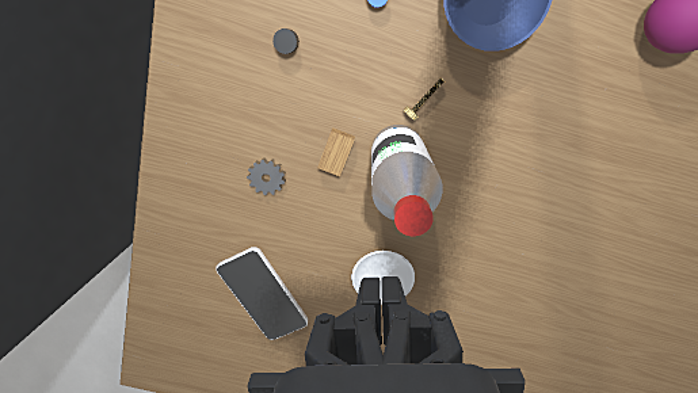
Between the gear seen at column 269, row 170 and the cap seen at column 286, row 41, the more distant from the lens is the gear.
Seen from the camera, the block seen at column 336, row 152 lies at a depth of 463 mm.
The distance from the camera to pixel column 568, row 233 is 510 mm.
The z-distance from the camera to pixel column 255, row 281 is 554 mm.
Of the bolt seen at column 423, row 99 and the bottle seen at column 404, row 179, the one with the larger depth is the bolt.
Straight-line distance, the gear seen at column 269, row 170 to the bottle seen at column 404, row 179: 218 mm.
